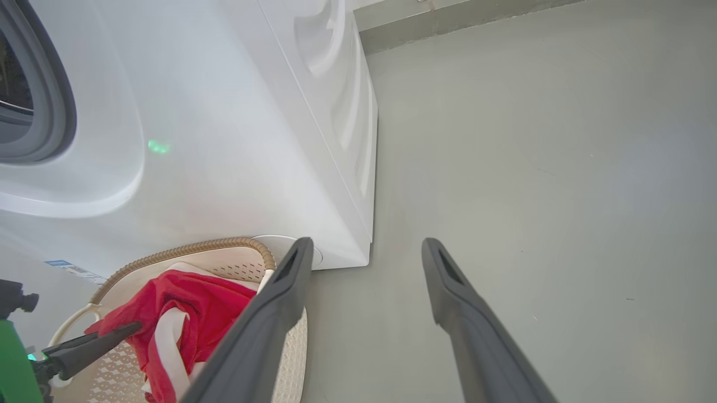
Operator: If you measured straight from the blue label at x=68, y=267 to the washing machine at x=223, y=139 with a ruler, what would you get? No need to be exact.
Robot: 52cm
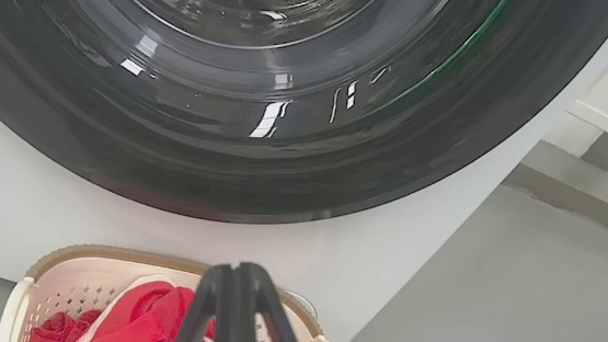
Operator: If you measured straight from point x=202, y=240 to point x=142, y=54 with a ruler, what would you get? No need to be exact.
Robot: 19cm
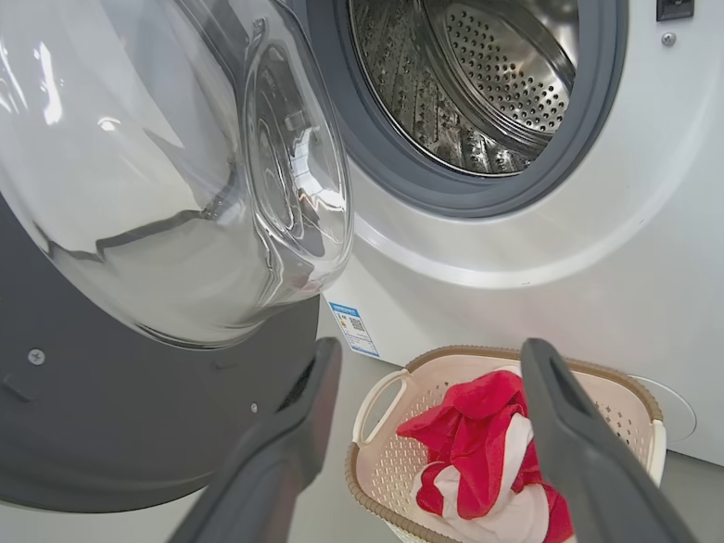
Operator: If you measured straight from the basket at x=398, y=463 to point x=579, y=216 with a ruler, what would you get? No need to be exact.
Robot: 32cm
